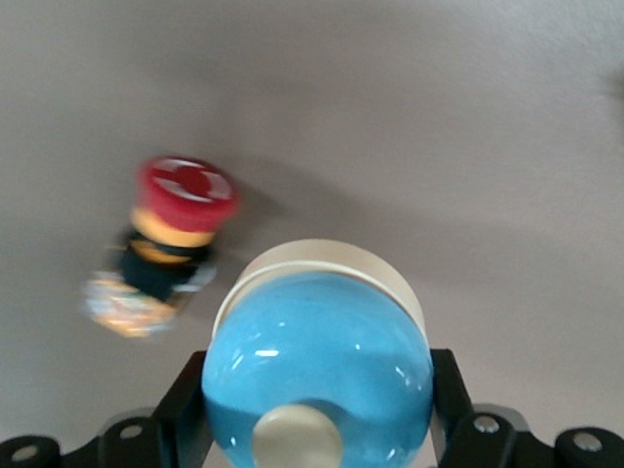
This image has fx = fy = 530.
Depth of the red emergency-stop button from the viewer (millimetres)?
207 millimeters.
For a two-finger grasp, how wide is the red emergency-stop button (millimetres)?
38 millimeters.
